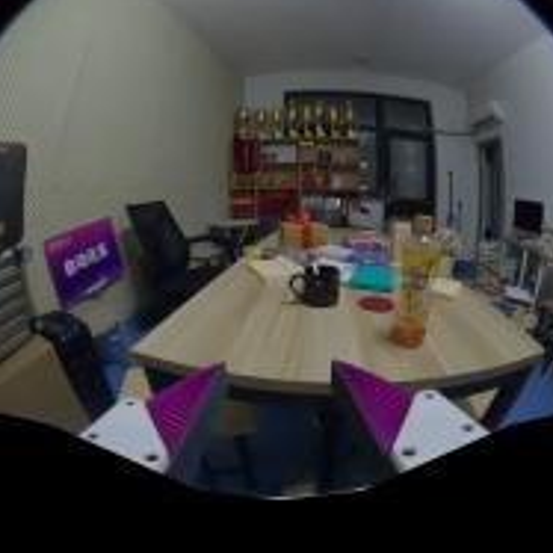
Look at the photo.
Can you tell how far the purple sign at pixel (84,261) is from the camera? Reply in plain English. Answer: In camera coordinates, the purple sign at pixel (84,261) has a depth of 1.26 m.
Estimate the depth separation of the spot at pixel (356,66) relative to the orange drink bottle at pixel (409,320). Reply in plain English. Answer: The camera's distance to the spot at pixel (356,66) is greater than its distance to the orange drink bottle at pixel (409,320) by 2.29 m.
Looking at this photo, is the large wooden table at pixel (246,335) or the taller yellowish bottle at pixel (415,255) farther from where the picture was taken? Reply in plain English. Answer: Between the taller yellowish bottle at pixel (415,255) and the large wooden table at pixel (246,335), the one that lies farther from the camera is the large wooden table.
